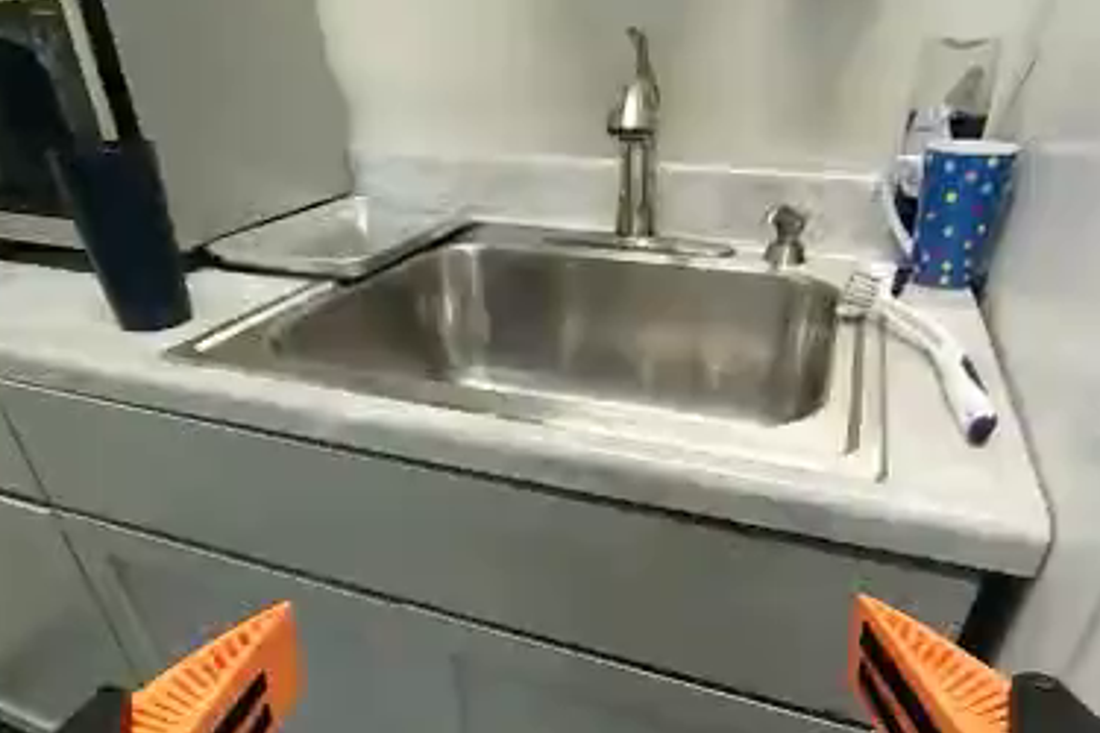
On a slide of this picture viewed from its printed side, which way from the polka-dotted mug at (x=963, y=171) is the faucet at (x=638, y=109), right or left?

Left.

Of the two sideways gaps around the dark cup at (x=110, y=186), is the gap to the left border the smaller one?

Yes.

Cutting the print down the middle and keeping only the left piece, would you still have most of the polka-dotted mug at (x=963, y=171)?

No.

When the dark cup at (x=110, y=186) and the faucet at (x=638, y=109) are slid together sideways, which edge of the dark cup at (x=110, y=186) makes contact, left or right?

Right.

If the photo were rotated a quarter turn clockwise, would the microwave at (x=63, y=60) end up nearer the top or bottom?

Top.

